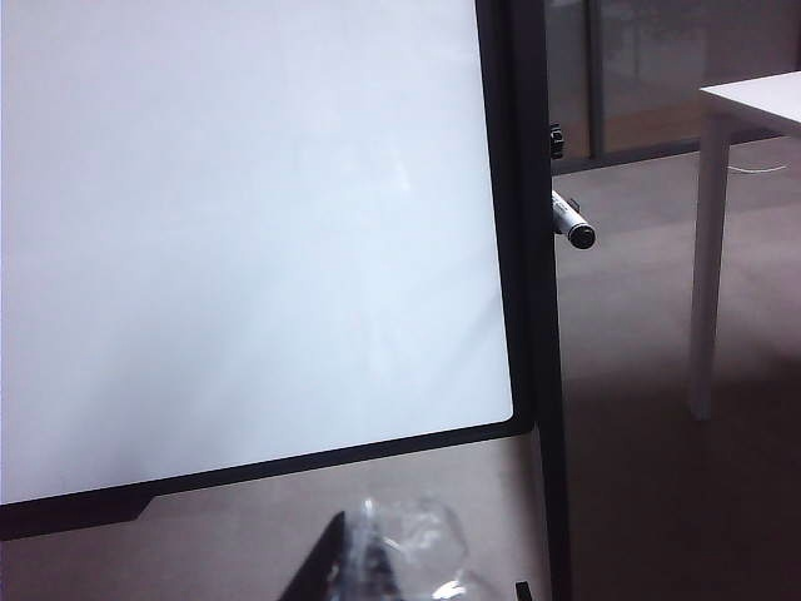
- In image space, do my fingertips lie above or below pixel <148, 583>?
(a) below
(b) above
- b
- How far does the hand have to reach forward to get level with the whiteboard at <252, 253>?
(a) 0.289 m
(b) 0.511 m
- a
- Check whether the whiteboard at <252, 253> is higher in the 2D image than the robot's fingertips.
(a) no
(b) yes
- b
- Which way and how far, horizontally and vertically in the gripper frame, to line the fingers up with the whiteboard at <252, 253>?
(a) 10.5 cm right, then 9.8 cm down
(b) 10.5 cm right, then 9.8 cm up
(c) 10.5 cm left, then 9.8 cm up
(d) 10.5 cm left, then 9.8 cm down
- d
